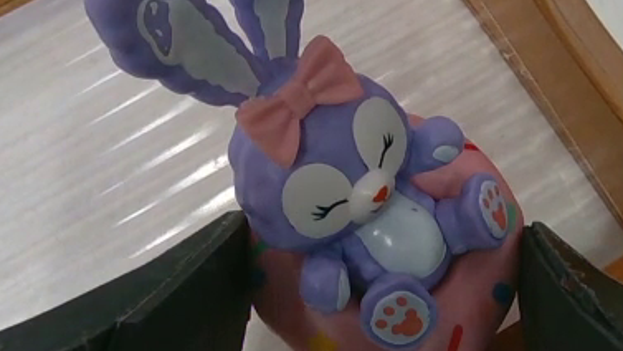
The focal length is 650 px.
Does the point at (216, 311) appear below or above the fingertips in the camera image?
below

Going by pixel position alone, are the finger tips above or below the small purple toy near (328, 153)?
below

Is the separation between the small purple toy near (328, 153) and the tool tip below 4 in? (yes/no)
yes

